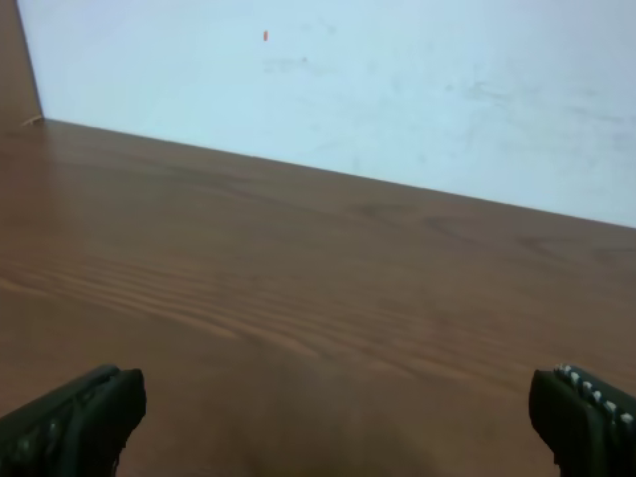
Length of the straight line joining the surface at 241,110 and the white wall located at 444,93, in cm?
27.7

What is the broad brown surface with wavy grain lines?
A wooden tabletop

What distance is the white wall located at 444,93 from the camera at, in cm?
54.1

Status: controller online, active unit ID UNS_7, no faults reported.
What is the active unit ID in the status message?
UNS_7

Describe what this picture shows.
An empty brown wood-grain surface with a pale wall or panel behind it, and two black gripper fingers at the bottom corners.

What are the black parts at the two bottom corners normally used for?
They are used to grip and hold things.

